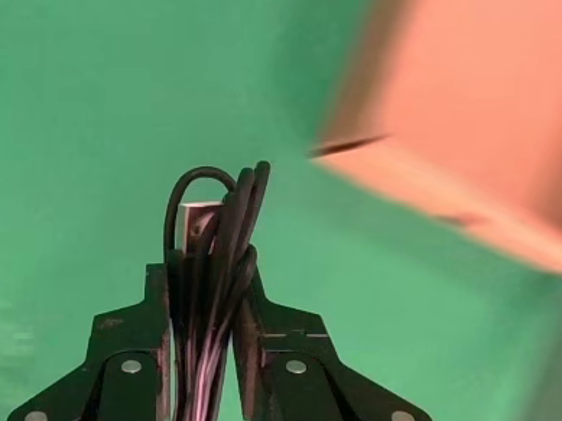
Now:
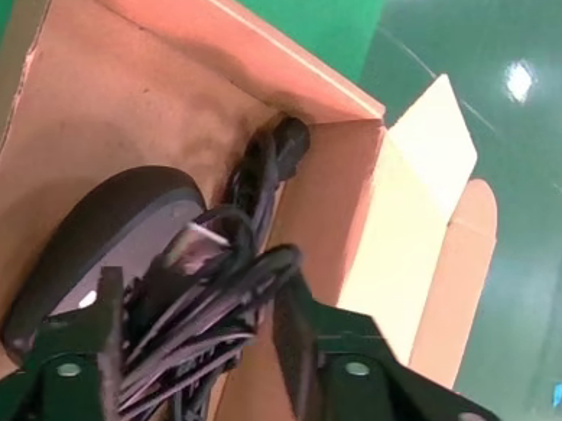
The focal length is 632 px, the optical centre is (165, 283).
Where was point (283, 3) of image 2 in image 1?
out of view
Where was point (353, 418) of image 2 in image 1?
on the gripper
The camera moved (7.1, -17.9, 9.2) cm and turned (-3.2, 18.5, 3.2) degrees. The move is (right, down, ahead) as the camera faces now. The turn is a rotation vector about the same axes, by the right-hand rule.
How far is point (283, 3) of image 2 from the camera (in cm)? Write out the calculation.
In image 1: out of view, so can't triangulate
Estimated depth: about 31.2 cm
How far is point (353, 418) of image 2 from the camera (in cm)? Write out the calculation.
In image 1: it moves with the camera, so can't triangulate
Estimated depth: about 10.2 cm
